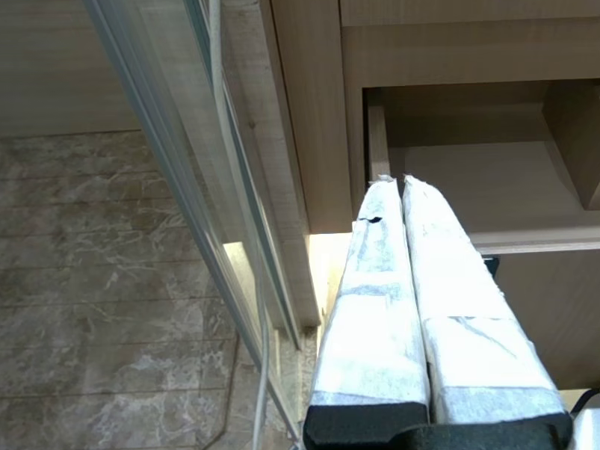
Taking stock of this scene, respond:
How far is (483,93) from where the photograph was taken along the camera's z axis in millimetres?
673

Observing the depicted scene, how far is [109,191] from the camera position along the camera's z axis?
1.006m

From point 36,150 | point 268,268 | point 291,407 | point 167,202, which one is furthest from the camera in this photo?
point 36,150

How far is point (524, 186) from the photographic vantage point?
0.606 m

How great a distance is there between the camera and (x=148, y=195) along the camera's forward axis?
98.4cm

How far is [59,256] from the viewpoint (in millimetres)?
909

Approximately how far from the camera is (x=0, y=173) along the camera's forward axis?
1.077 m

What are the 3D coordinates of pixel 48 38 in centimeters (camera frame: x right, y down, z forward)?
(-47.7, -35.7, 96.7)

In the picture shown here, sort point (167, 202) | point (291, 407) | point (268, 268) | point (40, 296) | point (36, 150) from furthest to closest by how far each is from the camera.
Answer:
1. point (36, 150)
2. point (167, 202)
3. point (40, 296)
4. point (291, 407)
5. point (268, 268)

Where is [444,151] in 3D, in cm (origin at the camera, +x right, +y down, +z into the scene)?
(20.5, -10.4, 66.0)

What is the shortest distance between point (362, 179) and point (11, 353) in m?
0.614

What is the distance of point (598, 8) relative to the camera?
40.6 centimetres

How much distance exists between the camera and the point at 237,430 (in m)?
0.675

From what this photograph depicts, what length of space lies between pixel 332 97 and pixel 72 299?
0.598m

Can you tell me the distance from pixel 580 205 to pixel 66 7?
3.061 ft

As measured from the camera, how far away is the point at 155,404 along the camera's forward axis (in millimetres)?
710

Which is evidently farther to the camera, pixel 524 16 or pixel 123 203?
pixel 123 203

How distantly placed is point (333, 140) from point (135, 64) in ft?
1.057

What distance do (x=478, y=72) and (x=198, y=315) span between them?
565 millimetres

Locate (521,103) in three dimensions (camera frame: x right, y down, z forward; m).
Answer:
(0.333, -0.184, 0.685)

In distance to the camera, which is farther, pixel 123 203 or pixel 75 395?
pixel 123 203

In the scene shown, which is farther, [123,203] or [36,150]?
[36,150]

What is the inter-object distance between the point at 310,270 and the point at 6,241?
0.634m
